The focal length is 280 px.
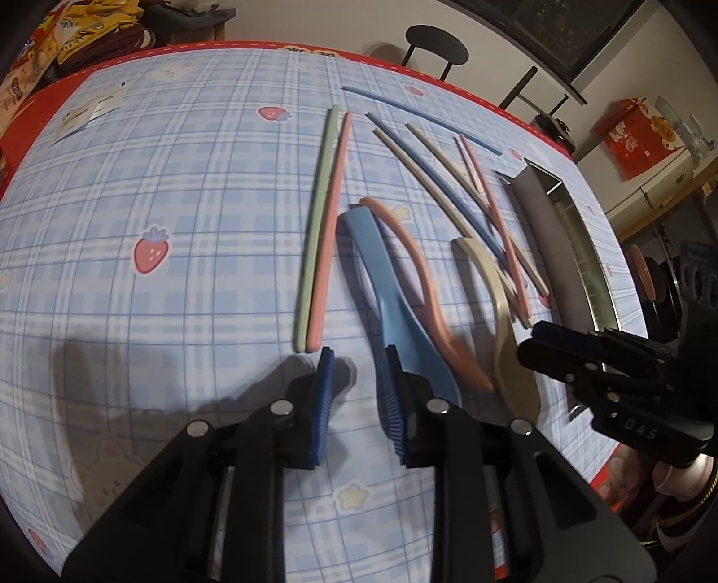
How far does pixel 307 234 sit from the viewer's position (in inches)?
6.59

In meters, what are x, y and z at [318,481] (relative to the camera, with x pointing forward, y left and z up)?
(0.115, 0.021, -0.099)

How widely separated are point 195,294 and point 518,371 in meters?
0.212

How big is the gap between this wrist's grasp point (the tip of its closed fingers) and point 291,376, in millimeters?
36

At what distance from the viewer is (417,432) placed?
70 millimetres

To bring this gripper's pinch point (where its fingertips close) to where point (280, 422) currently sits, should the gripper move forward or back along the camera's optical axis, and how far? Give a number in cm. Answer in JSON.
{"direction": "back", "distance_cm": 5.7}

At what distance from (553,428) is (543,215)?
217mm

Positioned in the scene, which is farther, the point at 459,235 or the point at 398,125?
the point at 398,125

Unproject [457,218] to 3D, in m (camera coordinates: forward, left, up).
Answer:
(0.217, -0.082, 0.059)

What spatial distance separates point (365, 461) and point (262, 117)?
26.5cm

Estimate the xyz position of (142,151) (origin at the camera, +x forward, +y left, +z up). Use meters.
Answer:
(0.146, 0.170, 0.107)

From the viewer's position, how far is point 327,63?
0.275 metres

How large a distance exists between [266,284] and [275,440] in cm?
9.6

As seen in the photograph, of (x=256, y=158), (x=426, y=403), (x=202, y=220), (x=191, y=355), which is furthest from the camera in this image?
(x=256, y=158)

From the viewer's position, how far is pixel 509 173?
30.3 cm

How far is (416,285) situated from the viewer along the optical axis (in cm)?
18.0

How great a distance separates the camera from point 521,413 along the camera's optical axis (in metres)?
0.159

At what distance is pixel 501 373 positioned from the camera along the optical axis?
0.166m

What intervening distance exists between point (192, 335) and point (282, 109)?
20.8 centimetres

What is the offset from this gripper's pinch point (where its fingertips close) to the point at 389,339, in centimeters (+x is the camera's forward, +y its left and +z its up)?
(1.6, -1.6, 0.7)

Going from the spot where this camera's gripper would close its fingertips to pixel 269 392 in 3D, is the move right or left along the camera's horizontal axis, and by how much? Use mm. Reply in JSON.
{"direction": "left", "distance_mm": 45}

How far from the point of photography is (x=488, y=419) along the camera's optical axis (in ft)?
0.524

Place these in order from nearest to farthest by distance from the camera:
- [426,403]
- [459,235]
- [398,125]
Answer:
[426,403], [459,235], [398,125]

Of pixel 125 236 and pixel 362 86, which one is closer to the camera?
pixel 125 236

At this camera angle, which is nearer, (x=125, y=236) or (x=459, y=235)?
(x=125, y=236)

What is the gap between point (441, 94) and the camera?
342mm

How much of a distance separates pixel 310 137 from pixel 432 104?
220mm
